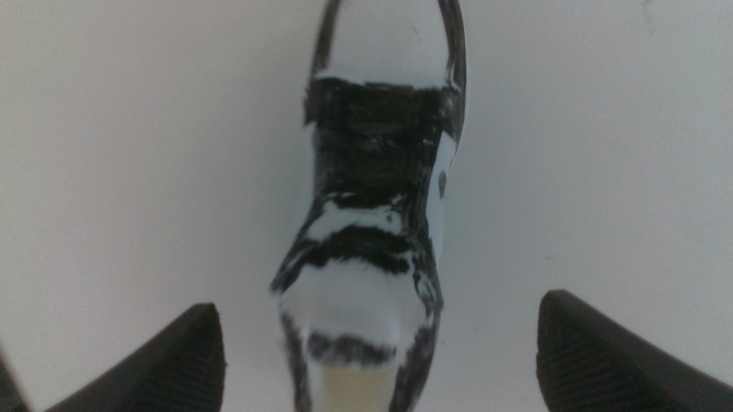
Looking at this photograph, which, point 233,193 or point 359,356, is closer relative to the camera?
point 359,356

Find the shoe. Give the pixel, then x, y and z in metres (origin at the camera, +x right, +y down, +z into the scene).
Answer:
(372,218), at (0.002, 0.003, 0.148)

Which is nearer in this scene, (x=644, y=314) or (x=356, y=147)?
(x=356, y=147)

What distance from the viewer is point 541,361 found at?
0.387 ft

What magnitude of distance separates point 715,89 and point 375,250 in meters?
0.142

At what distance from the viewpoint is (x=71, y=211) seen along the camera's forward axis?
0.714 feet

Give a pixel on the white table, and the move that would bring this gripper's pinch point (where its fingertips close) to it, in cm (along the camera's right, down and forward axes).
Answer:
[136, 149], offset (-9.7, -5.4, 9.2)

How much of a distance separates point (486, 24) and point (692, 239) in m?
0.111

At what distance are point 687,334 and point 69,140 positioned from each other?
0.841 ft

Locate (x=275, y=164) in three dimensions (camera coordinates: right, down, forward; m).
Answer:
(-0.036, -0.017, 0.208)

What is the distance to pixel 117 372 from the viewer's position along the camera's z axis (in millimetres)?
88

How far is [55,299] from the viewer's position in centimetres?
22.2

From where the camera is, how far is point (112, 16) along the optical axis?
0.206 metres

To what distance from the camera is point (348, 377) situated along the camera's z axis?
143 mm

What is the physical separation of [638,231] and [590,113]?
48 millimetres

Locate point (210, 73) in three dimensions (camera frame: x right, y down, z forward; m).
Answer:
(-0.062, -0.052, 0.206)

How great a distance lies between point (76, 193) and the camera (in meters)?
0.216

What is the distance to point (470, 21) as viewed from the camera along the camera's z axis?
0.638 ft
